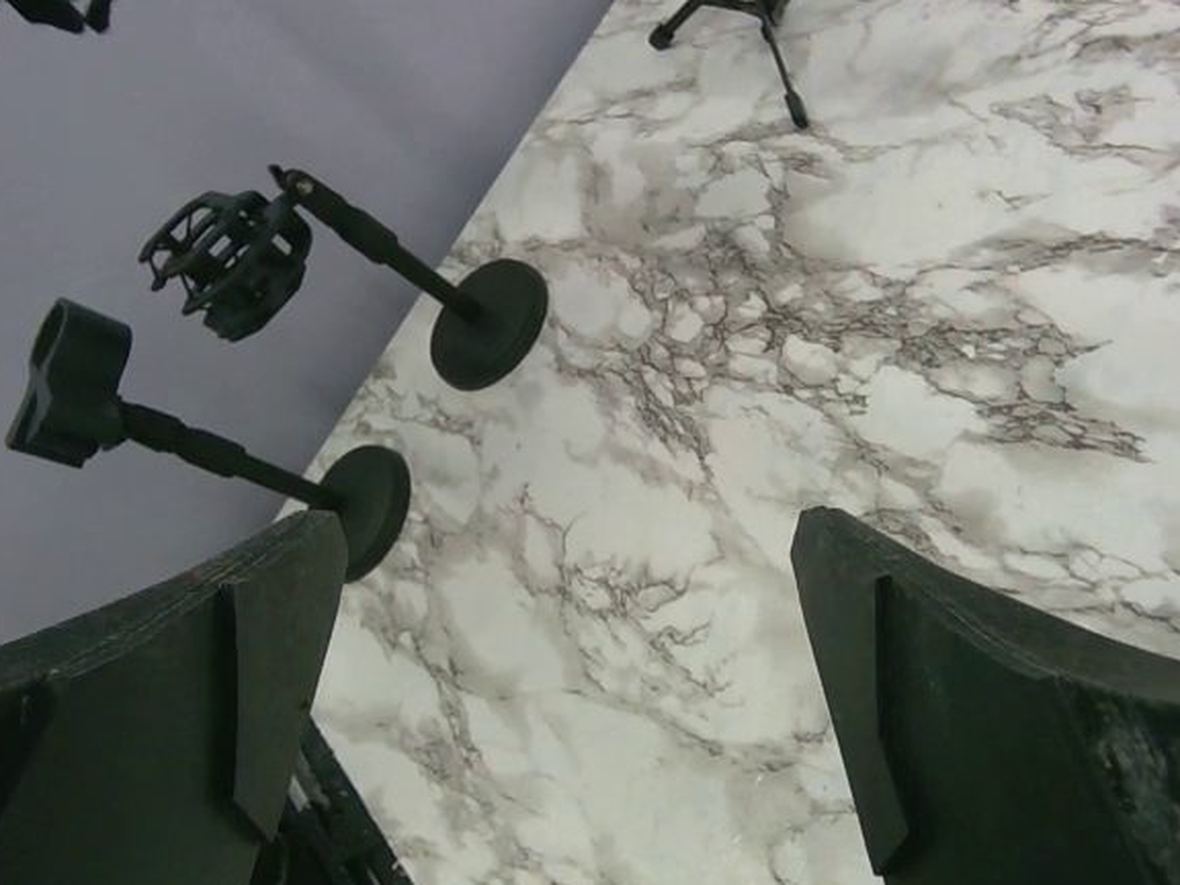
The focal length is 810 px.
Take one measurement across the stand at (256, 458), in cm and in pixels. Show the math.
Real size ≈ 24.5 cm
Endpoints: (31, 371), (404, 516)
Apparent size = √((404 - 31)² + (516 - 371)²) = 400 px
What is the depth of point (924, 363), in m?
0.399
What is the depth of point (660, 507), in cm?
45.8
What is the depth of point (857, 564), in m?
0.113
